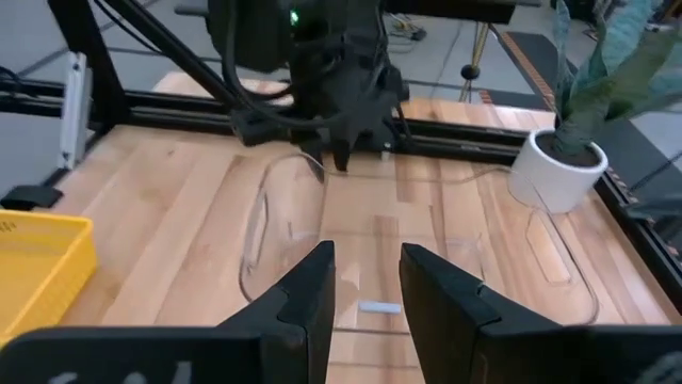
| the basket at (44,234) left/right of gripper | left |
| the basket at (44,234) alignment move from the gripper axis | 29.6cm to the left / 9.7cm down |
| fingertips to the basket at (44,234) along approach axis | 20.0cm |
